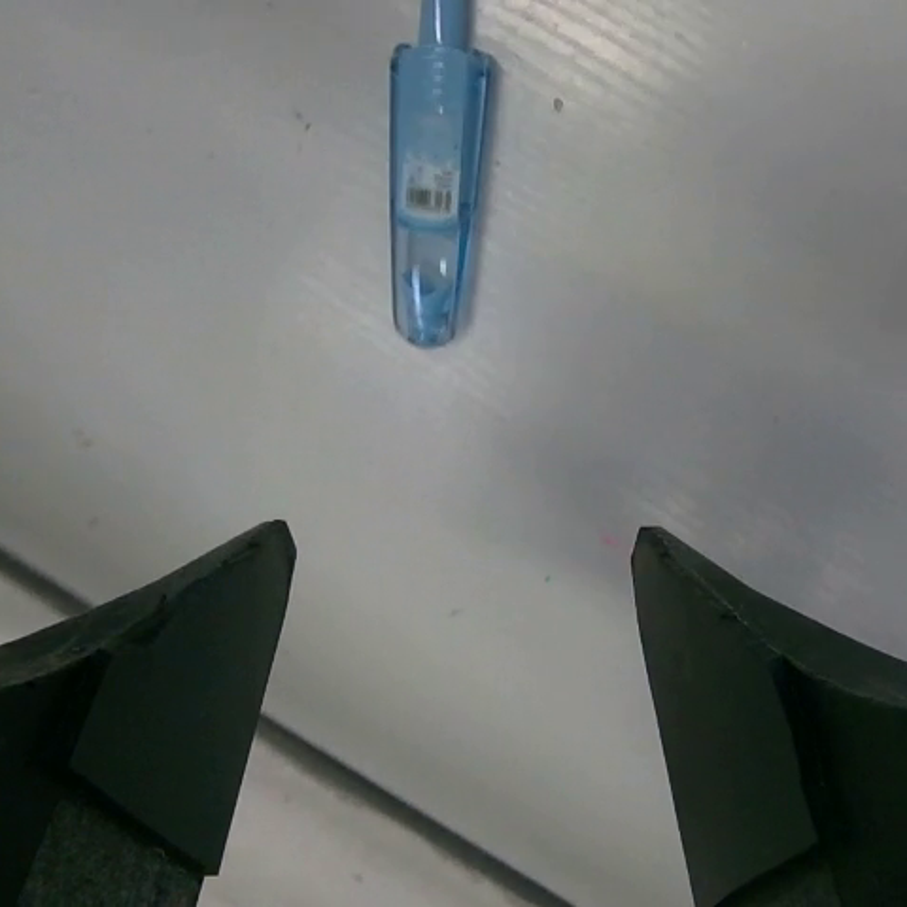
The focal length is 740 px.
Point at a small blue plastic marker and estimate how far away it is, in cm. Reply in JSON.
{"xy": [439, 76], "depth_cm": 19.5}
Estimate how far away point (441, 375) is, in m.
0.243
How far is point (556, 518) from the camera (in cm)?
25.4
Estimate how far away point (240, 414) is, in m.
0.270
